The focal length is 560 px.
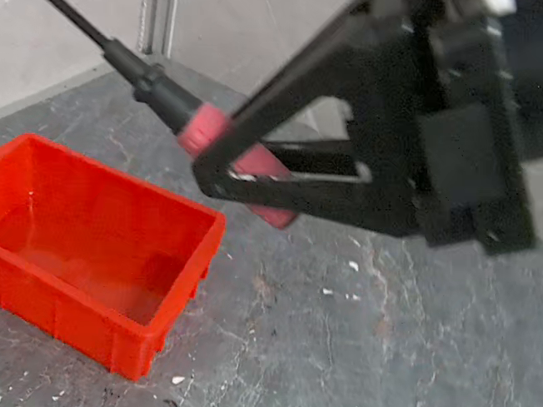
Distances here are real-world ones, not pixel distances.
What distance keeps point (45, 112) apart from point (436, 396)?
48.4 centimetres

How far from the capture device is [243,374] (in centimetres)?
41.0

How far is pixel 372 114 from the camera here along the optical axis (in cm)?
17.5

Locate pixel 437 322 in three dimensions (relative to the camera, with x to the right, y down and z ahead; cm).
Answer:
(13.2, 9.4, 51.0)

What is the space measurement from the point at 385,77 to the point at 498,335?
0.403m

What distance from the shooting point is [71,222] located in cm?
48.2

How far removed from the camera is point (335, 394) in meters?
0.420

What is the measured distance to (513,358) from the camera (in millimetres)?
501

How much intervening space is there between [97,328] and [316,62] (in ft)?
0.821

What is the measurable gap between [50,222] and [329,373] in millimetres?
263

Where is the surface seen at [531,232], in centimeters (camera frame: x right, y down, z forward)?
(6.7, 0.8, 17.0)

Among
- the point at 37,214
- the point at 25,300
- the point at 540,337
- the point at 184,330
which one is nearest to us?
the point at 25,300

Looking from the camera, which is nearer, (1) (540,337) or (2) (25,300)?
(2) (25,300)

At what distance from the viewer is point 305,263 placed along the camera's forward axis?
0.525 metres

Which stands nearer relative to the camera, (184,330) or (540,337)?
(184,330)

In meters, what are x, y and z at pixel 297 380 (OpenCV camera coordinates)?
(0.016, 0.121, 0.419)

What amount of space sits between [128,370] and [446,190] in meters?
0.271

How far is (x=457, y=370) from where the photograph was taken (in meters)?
0.472

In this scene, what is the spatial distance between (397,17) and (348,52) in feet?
0.049

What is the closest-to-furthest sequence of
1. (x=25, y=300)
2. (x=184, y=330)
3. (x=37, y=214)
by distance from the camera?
(x=25, y=300) → (x=184, y=330) → (x=37, y=214)

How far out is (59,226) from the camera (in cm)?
47.5

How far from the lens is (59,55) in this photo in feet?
2.216
